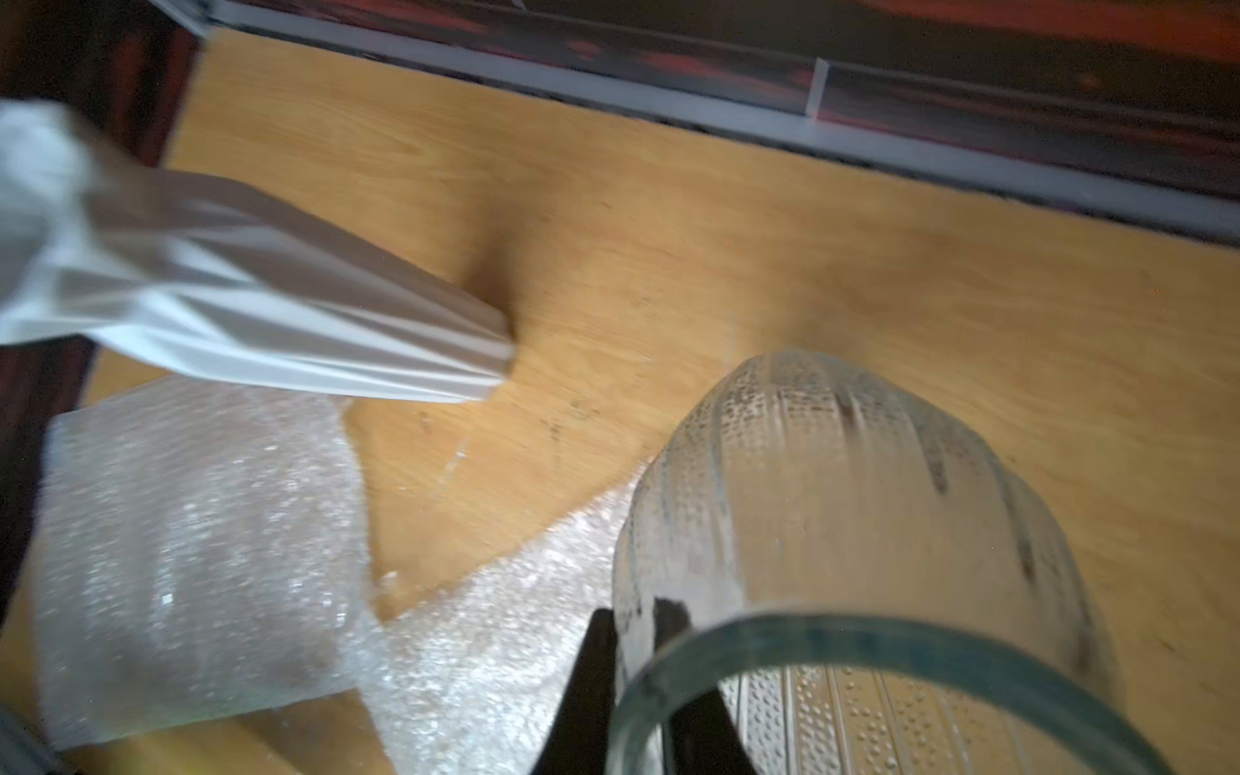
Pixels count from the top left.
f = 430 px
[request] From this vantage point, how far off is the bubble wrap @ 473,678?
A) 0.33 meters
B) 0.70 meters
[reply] A) 0.33 meters
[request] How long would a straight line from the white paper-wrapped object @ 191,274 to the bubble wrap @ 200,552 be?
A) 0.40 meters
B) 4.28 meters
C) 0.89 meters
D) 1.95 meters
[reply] A) 0.40 meters
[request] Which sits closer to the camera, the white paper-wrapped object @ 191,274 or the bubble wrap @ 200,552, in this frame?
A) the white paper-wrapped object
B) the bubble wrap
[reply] A) the white paper-wrapped object
